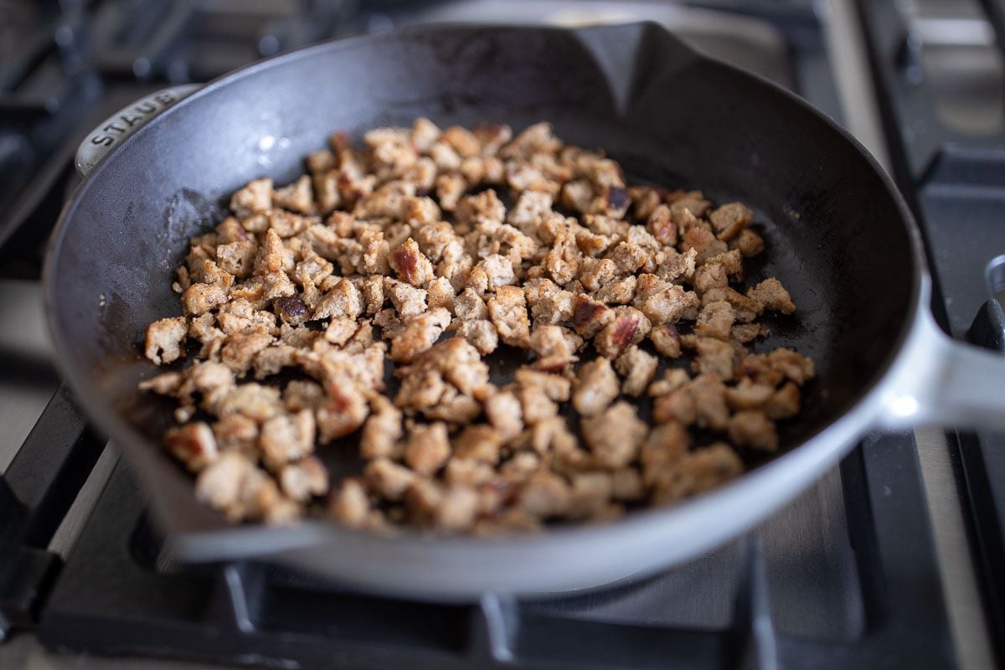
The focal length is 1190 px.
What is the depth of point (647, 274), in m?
0.479
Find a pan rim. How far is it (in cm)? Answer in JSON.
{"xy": [554, 533], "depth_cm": 33.6}
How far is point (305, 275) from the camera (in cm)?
47.9
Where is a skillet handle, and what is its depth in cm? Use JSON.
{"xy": [126, 125], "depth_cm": 48.1}
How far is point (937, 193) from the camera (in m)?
0.535
